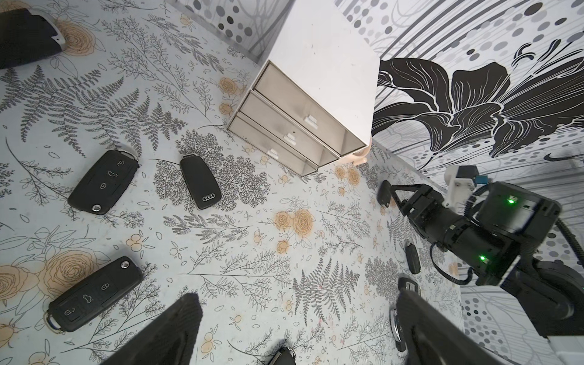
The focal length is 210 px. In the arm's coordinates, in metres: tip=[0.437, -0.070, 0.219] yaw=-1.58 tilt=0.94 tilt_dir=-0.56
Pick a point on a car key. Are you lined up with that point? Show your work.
Car key: pixel (96, 293)
Going straight down, the gripper lands at: (200, 268)
Offset right in the image ≈ -0.093 m
Offset up in the image ≈ -0.015 m
Image right, in the arm's axes = (cos(yaw), sin(yaw)) = (cos(-1.58), sin(-1.58)) = (-0.009, -1.000)
Image up, in the arm's axes = (-sin(yaw), cos(yaw)) = (1.000, -0.009)
Move = offset right · image right + offset up · image up = -0.093 · (-0.009, -1.000) + (-0.015) · (1.000, -0.009) = (-0.014, 0.093) m
New position = tip + move = (0.437, -0.070) + (-0.014, 0.093) = (0.423, 0.023) m
Length of the move = √((-0.014)² + 0.093²) = 0.094 m
Lined up (within 0.02 m)? 0.094 ≥ 0.02, so no
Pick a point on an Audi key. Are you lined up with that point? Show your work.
Audi key: pixel (199, 179)
Going straight down, the gripper lands at: (200, 268)
Offset right in the image ≈ -0.018 m
Offset up in the image ≈ 0.101 m
Image right, in the arm's axes = (cos(yaw), sin(yaw)) = (cos(-1.58), sin(-1.58)) = (-0.009, -1.000)
Image up, in the arm's axes = (-sin(yaw), cos(yaw)) = (1.000, -0.009)
Move = offset right · image right + offset up · image up = -0.018 · (-0.009, -1.000) + 0.101 · (1.000, -0.009) = (0.101, 0.017) m
New position = tip + move = (0.437, -0.070) + (0.101, 0.017) = (0.538, -0.053) m
Length of the move = √(0.101² + 0.017²) = 0.102 m
Lined up (within 0.02 m)? 0.102 ≥ 0.02, so no
